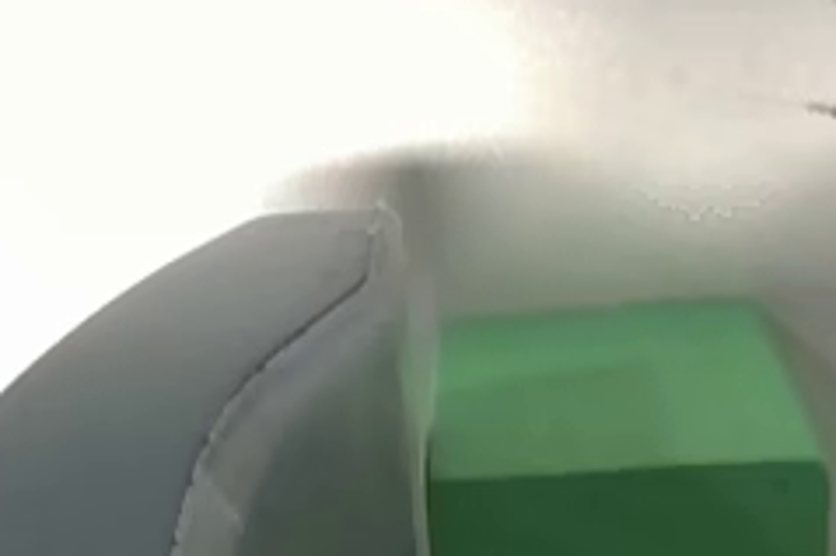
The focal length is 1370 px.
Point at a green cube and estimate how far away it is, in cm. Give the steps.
Location: (627, 533)
Endpoints: (431, 529), (827, 529)
Apparent size = 827 - 431 = 396 px
Physical size ≈ 3.7 cm
Depth = focal length · physical size / apparent size = 1370 · 3.7 / 396 = 12.8 cm
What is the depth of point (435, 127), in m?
0.161
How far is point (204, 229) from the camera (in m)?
0.168
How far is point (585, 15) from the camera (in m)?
0.154
